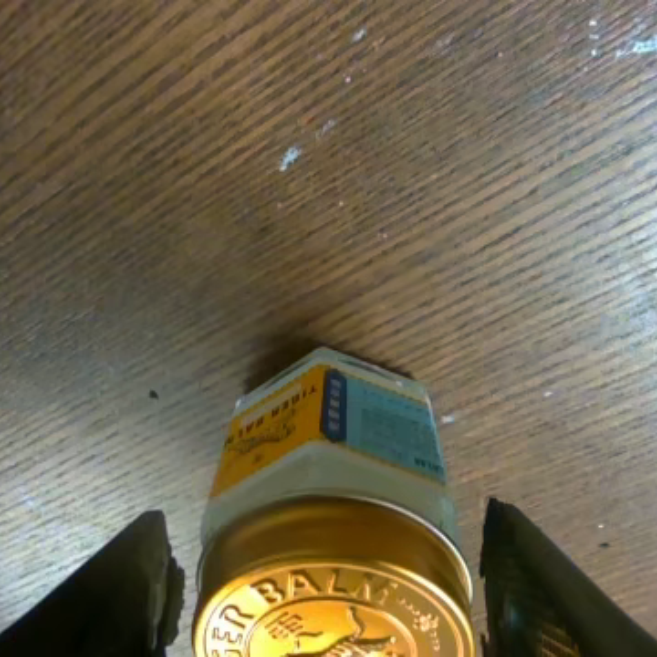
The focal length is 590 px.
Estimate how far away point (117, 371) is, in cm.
12.2
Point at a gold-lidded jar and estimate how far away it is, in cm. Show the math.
Pixel: (334, 577)
Opposite edges: (199, 576), (469, 576)
Size in the image = 469 − 199 = 270 px
Real size ≈ 3.6 cm
Depth = focal length × real size / size in the image = 590 × 3.6 / 270 = 7.9 cm
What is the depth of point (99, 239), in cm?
10.9
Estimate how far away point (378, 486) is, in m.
0.080
